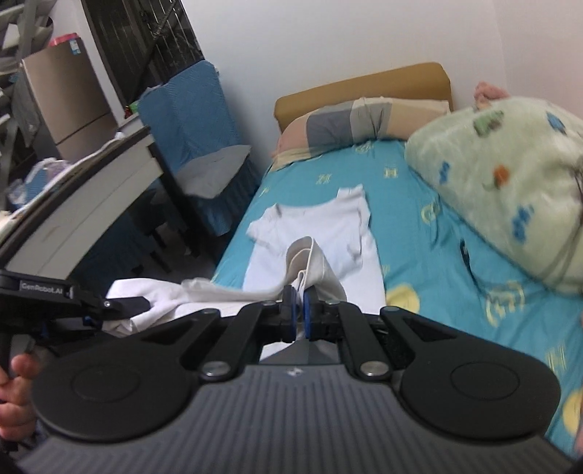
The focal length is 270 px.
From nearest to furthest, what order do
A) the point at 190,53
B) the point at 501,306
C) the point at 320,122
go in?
the point at 501,306, the point at 320,122, the point at 190,53

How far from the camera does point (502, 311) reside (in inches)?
12.66

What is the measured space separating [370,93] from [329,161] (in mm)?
454

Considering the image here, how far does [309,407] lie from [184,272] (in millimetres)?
1448

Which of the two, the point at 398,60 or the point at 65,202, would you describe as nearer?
the point at 65,202

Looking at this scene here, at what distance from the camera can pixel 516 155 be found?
1.149ft

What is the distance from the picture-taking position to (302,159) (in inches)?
36.84

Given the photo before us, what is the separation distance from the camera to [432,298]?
1.262 feet

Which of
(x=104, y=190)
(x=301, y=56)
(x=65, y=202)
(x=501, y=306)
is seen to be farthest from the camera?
(x=301, y=56)

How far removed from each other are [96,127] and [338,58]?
1681 millimetres

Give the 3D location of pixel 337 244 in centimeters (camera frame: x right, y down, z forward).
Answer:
(8.2, 3.6, 53.4)

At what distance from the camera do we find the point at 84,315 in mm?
191

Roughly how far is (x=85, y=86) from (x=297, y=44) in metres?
1.559

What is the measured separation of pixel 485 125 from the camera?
420mm

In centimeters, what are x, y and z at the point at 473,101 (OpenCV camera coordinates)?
(87.5, -61.2, 101.5)

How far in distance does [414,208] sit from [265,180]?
569 millimetres

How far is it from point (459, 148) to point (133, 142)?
0.956 meters

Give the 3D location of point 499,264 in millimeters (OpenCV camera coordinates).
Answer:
(366, 69, 384)

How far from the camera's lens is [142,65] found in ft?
4.479

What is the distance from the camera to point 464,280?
0.397m

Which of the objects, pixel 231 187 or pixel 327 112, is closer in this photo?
pixel 327 112

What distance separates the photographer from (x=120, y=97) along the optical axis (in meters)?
1.593

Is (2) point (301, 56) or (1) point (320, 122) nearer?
(1) point (320, 122)
